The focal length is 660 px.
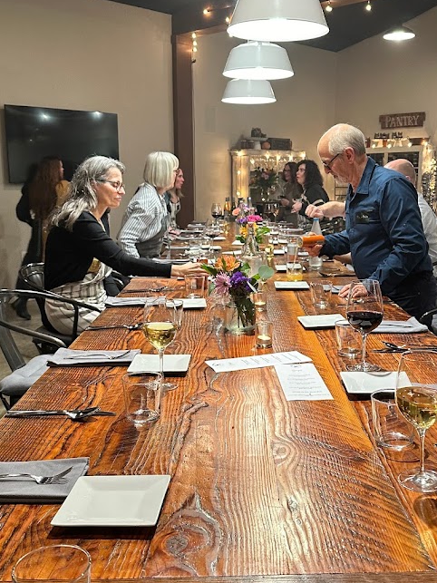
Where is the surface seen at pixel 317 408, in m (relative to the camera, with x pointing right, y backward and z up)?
(0.24, -1.61, -0.29)

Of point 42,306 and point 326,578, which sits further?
point 42,306

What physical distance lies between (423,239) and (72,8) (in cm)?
596

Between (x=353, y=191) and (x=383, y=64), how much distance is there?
26.9 feet

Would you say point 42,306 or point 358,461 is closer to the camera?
point 358,461

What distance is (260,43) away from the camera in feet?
16.1

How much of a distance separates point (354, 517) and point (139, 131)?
8.12 metres

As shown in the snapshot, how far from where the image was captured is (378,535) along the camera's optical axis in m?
1.05

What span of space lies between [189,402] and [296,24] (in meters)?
2.29

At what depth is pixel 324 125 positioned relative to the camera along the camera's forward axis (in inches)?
463

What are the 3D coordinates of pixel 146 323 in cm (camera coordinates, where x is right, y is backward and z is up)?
(-19, -179, -9)

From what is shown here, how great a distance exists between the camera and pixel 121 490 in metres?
1.19

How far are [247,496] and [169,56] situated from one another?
857 cm

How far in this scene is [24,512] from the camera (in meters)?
1.16

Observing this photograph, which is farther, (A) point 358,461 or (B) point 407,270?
(B) point 407,270

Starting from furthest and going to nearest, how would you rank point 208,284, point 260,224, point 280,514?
point 260,224, point 208,284, point 280,514

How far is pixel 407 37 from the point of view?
833cm

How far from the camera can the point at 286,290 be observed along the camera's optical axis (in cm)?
338

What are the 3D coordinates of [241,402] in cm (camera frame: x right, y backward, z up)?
(6, -166, -28)

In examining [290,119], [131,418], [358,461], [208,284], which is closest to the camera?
[358,461]

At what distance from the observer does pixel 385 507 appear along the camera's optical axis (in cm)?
114

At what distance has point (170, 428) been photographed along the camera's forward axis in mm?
1507

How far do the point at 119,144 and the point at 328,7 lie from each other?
3.02 meters
